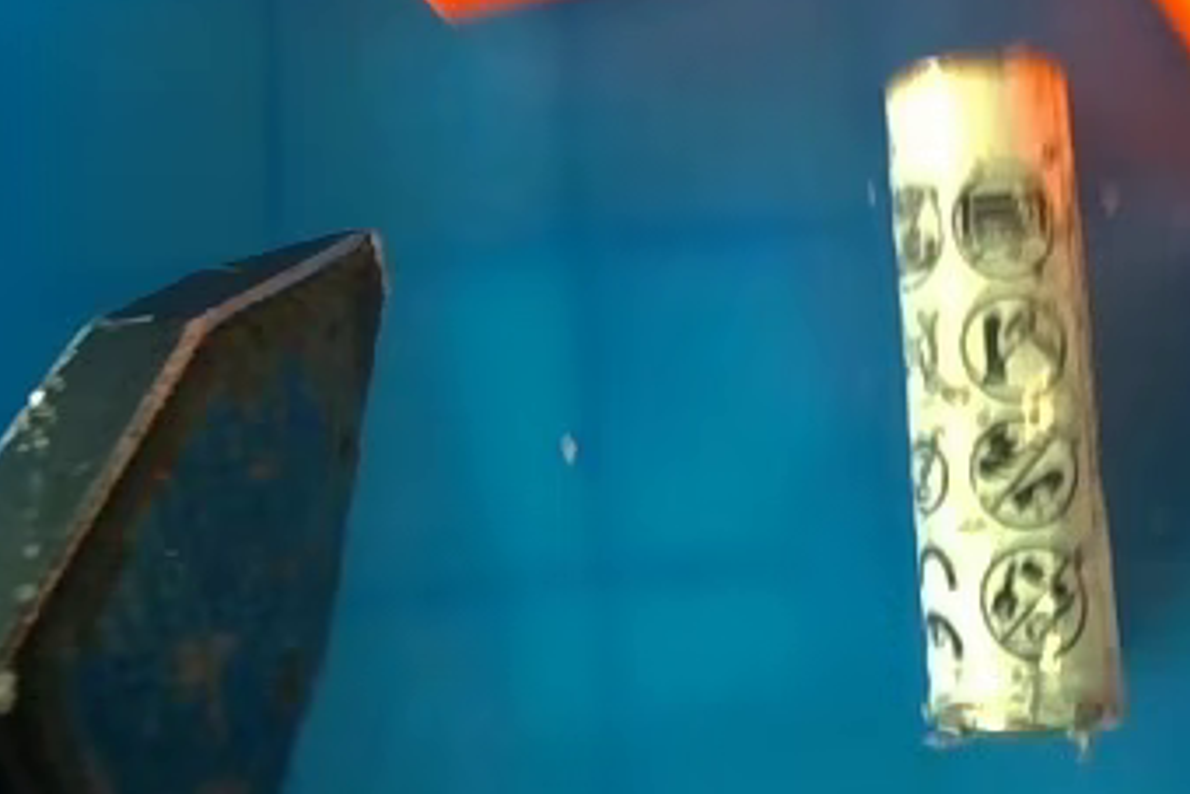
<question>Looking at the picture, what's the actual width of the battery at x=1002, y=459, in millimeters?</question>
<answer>14 millimeters</answer>
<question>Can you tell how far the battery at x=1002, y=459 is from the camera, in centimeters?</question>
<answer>9.9 centimeters</answer>
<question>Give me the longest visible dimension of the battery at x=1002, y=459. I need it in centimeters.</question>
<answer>4.9 centimeters</answer>
